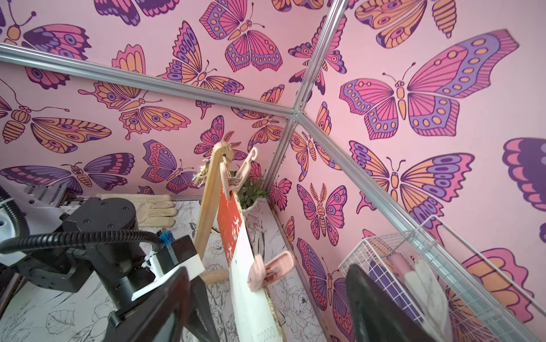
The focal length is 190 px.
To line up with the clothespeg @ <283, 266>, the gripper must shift right.
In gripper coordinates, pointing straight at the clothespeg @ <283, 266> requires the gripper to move down.
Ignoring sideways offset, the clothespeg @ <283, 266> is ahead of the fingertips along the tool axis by 4 centimetres.
